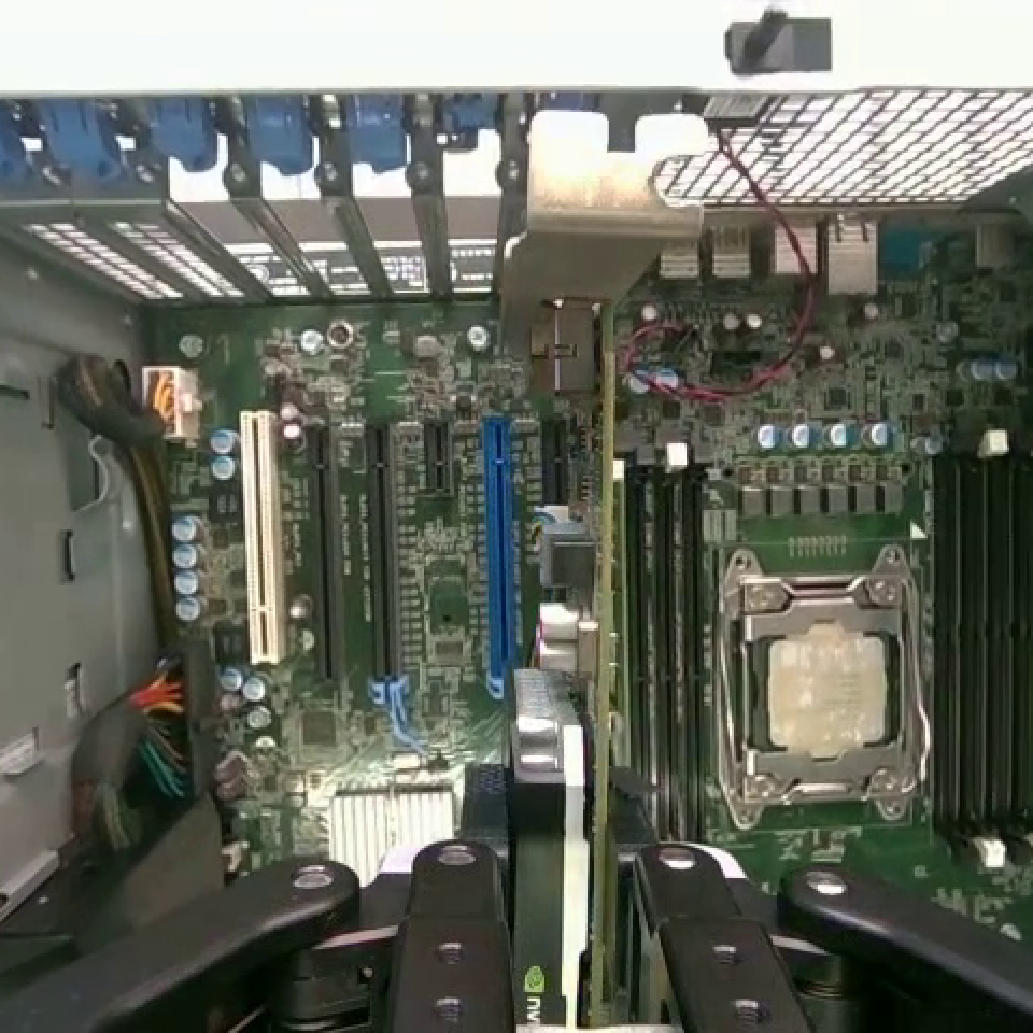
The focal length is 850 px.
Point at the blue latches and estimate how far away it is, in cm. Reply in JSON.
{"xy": [181, 134], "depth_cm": 17.6}
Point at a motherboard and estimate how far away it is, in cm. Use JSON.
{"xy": [429, 579], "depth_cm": 30.4}
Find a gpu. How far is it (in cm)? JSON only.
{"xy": [547, 773], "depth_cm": 12.9}
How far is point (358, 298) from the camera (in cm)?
29.6
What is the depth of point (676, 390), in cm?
30.0
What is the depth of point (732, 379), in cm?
30.4
